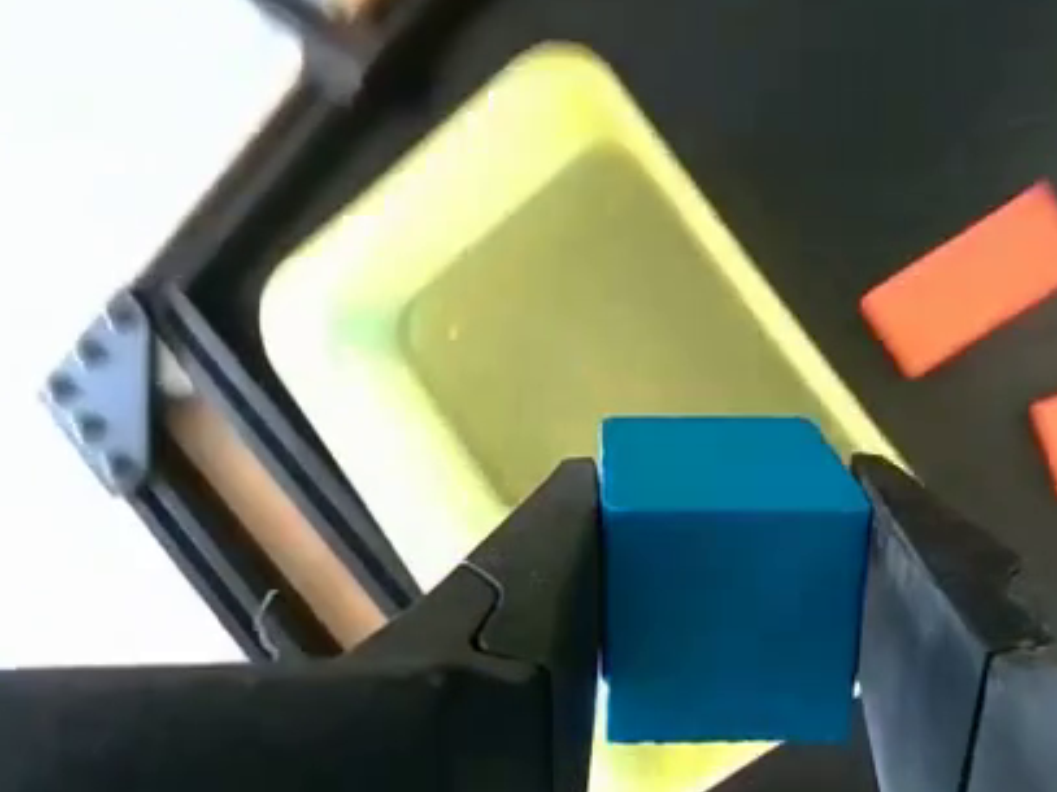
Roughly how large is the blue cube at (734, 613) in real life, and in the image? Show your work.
True size: about 3.8 cm
Opposite edges: (734, 419), (734, 738)
Size in the image = 738 - 419 = 319 px
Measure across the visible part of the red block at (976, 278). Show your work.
True size: about 2.9 cm
Opposite edges: (952, 241), (1004, 321)
Size in the image = sqrt((1004 - 952)^2 + (321 - 241)^2) = 95 px
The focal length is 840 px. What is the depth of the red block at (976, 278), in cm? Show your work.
Depth = focal length * true size / size in the image = 840 * 2.9 / 95 = 25.6 cm
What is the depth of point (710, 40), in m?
0.283
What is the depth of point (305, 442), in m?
0.303
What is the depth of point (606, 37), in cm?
29.1
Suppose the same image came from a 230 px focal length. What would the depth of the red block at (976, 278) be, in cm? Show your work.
Depth = focal length * true size / size in the image = 230 * 2.9 / 95 = 7.0 cm
